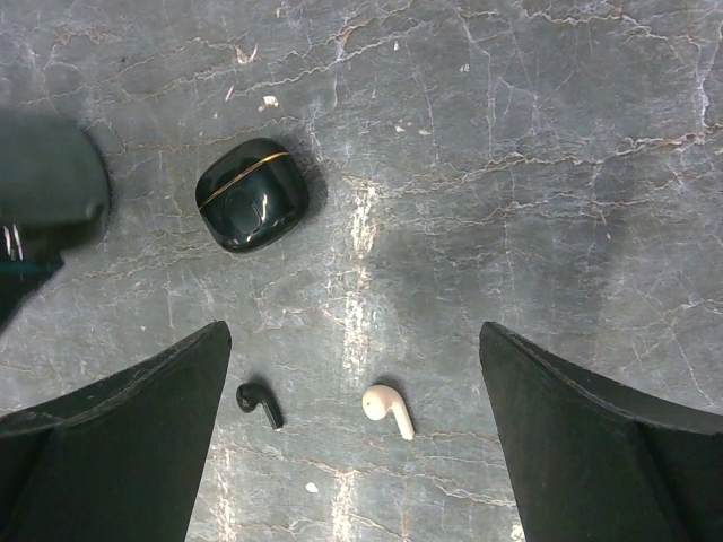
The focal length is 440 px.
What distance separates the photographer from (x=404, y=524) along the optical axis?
0.742ft

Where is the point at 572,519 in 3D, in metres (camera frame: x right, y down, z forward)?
(0.042, 0.049, 0.086)

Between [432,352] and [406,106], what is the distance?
10.8 cm

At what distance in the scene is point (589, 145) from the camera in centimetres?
16.3

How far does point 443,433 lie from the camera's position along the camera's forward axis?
0.682 feet

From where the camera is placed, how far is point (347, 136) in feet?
0.641

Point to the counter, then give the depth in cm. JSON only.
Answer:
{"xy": [542, 169], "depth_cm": 17.0}

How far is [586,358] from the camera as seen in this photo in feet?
0.586

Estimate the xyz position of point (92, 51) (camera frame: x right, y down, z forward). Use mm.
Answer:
(-145, -119, 236)

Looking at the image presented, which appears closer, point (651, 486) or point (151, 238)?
point (651, 486)

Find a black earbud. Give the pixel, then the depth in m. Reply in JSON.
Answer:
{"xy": [246, 395], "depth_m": 0.233}

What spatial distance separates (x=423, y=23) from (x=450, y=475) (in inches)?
7.93

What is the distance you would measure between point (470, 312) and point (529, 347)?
0.075 meters

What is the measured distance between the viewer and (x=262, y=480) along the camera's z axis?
0.836 ft

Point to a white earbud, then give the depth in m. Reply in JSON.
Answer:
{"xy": [379, 401], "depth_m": 0.205}

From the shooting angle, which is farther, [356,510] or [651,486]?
[356,510]

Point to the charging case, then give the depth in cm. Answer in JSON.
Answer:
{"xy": [251, 194], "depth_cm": 19.1}

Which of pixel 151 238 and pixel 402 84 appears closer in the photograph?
pixel 402 84

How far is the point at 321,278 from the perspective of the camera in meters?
0.214

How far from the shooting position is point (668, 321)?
0.166 m
